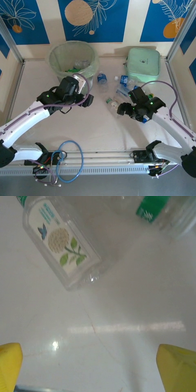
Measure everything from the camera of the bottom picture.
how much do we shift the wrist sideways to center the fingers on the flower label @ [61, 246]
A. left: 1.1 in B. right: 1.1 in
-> A
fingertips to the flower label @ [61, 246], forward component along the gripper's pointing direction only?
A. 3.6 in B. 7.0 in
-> A
